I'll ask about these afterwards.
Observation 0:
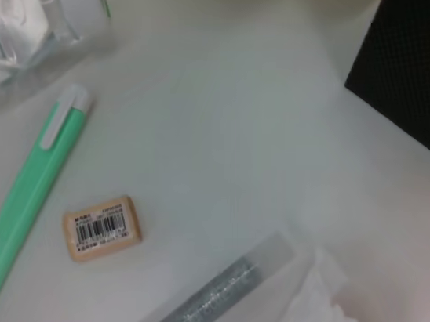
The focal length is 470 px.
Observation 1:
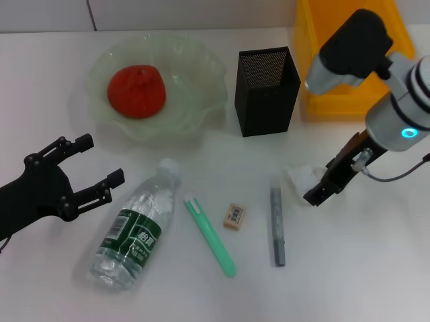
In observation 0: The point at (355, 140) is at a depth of 23.3 cm.
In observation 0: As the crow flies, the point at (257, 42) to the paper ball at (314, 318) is 14.1 cm.
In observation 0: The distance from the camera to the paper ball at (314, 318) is 20.3 cm.
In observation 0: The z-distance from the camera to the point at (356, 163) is 23.0 cm.
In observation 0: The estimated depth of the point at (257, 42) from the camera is 25.3 cm.
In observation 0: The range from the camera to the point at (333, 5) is 25.6 cm.
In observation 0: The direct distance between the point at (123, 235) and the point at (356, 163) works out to 11.7 cm.
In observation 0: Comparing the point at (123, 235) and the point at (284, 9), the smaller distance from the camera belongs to the point at (123, 235).
